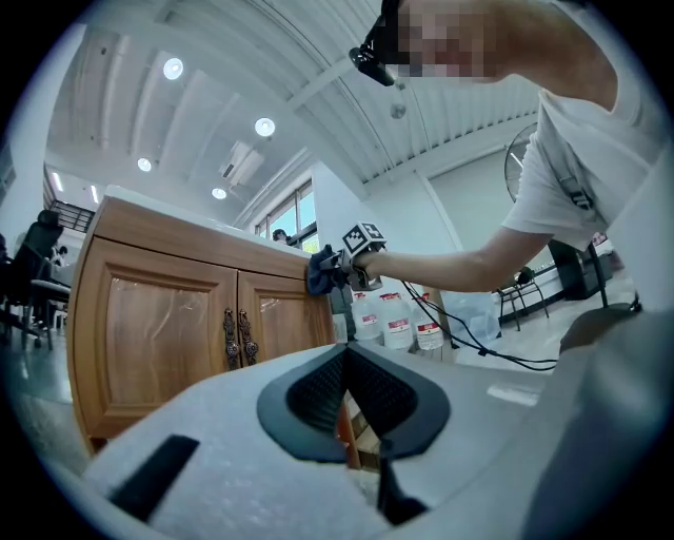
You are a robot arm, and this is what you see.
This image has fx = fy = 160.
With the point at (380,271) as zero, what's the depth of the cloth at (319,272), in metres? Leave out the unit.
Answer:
0.1
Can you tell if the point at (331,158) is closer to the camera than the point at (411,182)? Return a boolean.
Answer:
True
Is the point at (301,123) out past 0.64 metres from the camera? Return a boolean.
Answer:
True
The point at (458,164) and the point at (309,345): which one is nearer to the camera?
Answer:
point at (309,345)
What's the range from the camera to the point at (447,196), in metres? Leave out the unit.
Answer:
2.3
